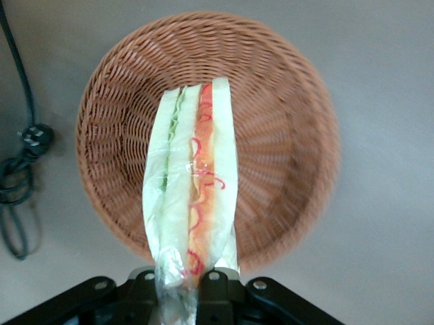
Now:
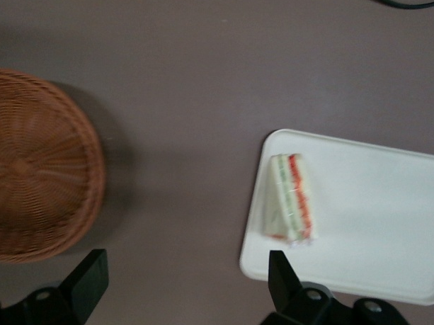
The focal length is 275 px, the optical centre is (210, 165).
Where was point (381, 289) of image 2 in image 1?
out of view
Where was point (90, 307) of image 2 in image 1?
on the gripper
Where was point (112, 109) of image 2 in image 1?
[348, 124]
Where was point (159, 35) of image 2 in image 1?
out of view
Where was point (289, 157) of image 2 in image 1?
out of view
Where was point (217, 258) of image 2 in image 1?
out of view
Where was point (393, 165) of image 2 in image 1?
out of view
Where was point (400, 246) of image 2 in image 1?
out of view
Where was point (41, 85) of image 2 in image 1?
[304, 65]
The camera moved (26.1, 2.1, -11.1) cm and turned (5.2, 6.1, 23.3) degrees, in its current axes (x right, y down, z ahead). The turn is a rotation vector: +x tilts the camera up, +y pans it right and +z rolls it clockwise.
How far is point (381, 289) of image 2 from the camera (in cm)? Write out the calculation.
Same point in image 1: out of view, so can't triangulate
Depth ~ 49.6 cm
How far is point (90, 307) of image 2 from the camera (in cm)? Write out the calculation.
Same point in image 1: it moves with the camera, so can't triangulate
Depth ~ 12.7 cm
